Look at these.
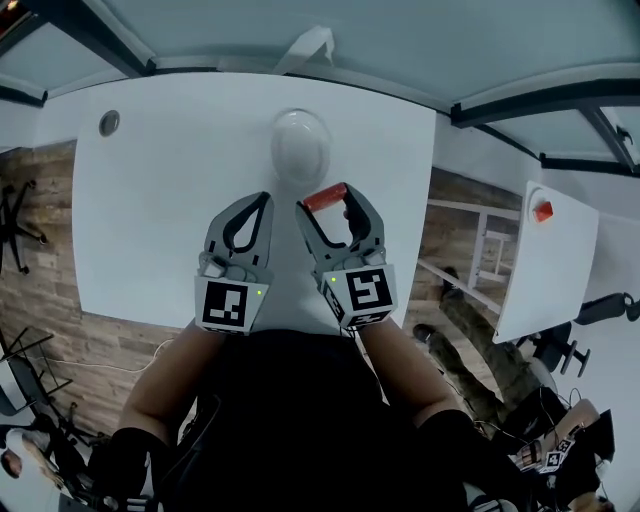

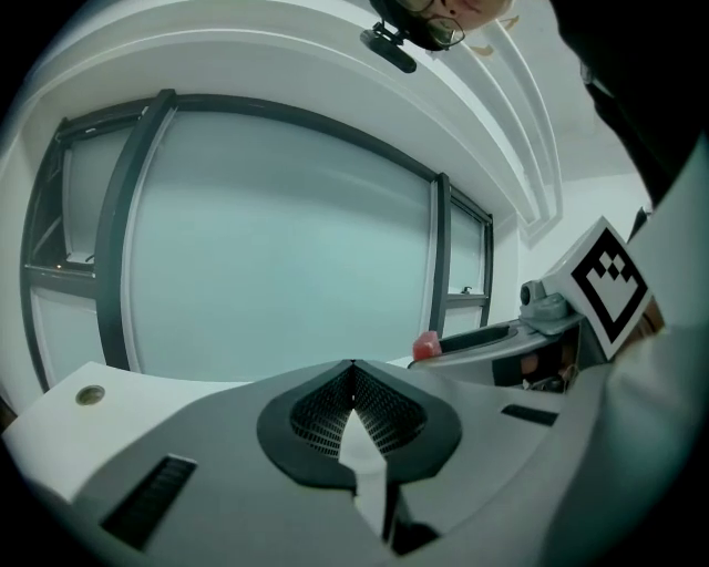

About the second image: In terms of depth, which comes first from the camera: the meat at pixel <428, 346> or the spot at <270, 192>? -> The meat at pixel <428, 346>, I think.
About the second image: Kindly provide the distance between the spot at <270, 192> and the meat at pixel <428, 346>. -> Around 29.5 inches, point to point.
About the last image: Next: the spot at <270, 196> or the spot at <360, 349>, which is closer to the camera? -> Going with the spot at <270, 196>.
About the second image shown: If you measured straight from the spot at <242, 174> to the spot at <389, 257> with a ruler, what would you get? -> Close to 31.3 inches.
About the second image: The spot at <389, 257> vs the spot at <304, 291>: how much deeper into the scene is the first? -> 7.7 inches behind.
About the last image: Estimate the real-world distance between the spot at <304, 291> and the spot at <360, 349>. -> I get 16.9 inches.
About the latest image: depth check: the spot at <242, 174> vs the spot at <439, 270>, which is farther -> It would be the spot at <439, 270>.
